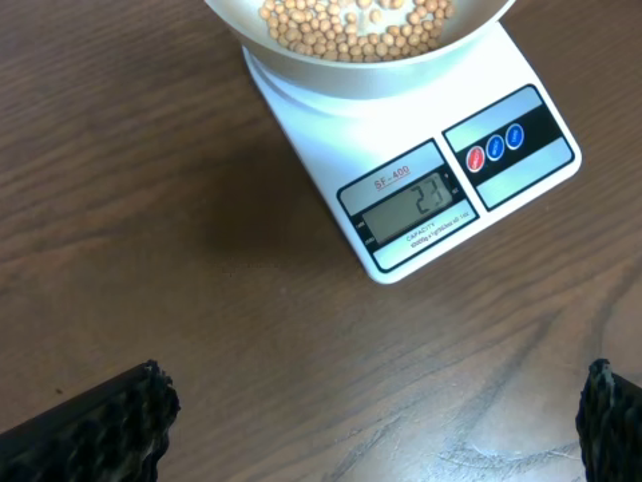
Sweeping sideways from the photo's centre, which direction gets you to the white scale @ (428, 159) before you hit the edge, left or right? Answer: Right
Which side of the image centre has room free of the display, right or left? Answer: Left
If you had to point to where the white scale @ (428, 159) isn't, would you point right or left of centre? Answer: Left
Compared with the right side of the image, does the left side show more or less of the display? Answer: Less
